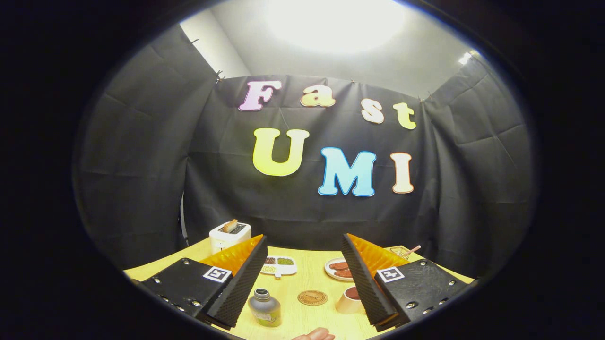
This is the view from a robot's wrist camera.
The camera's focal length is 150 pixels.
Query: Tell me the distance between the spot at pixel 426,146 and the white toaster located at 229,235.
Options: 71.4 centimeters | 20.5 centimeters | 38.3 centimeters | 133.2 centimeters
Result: 133.2 centimeters
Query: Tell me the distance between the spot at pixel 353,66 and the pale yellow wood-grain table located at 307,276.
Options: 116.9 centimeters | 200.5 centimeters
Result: 200.5 centimeters
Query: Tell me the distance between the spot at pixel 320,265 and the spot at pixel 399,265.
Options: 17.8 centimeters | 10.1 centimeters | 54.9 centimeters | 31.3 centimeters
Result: 54.9 centimeters
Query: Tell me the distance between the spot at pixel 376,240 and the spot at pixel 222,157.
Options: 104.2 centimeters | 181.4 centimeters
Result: 104.2 centimeters
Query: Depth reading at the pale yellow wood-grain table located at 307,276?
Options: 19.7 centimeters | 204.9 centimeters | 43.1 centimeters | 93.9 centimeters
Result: 43.1 centimeters
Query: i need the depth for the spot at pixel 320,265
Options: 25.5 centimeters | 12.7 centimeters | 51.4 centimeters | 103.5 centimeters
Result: 51.4 centimeters
